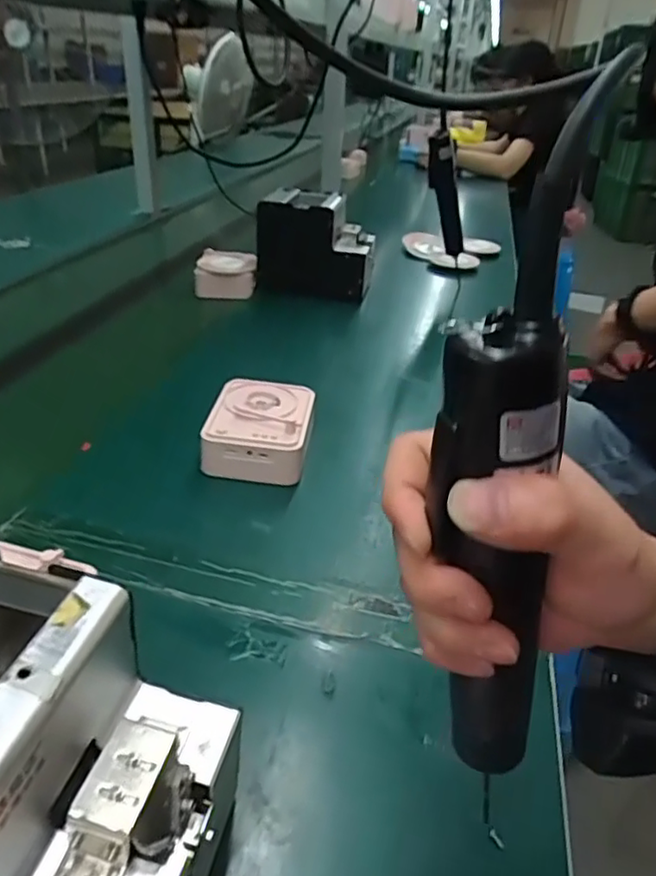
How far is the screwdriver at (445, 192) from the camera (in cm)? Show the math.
Edge pixels: (437, 130), (450, 255)
Physical span parallel to the image plane ≈ 21.3 cm
Span in pixels = √((450 - 437)² + (255 - 130)²) = 126 px
Focal length ≈ 620 px
Distance from the camera = focal length · physical span / span in pixels = 620 · 21.3 / 126 = 104.8 cm
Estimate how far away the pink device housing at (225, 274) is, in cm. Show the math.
Edge pixels: (193, 272), (255, 272)
Physical span parallel to the image plane ≈ 10.4 cm
Span in pixels = 255 - 193 = 62 px
Distance from the camera = focal length · physical span / span in pixels = 620 · 10.4 / 62 = 104.0 cm
